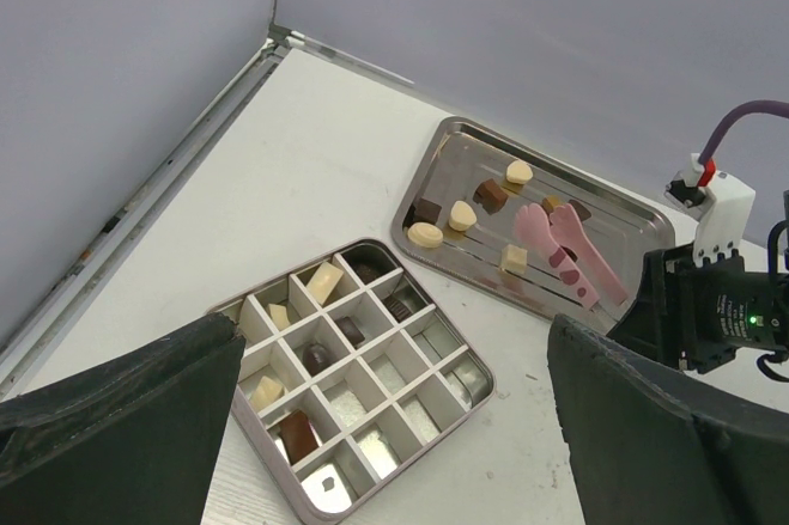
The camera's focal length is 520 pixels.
A scanner reads this picture one horizontal line at a time, beginning with the bottom line. Which of the brown chunk @ (295,425) or the dark chunk @ (344,323) does it reach first?
1. the dark chunk
2. the brown chunk
=> 2
If you crop this photo from the top edge downward, is the dark chunk @ (344,323) the last of the two to be cut away, compared with the brown chunk @ (295,425)?
1. no
2. yes
=> 1
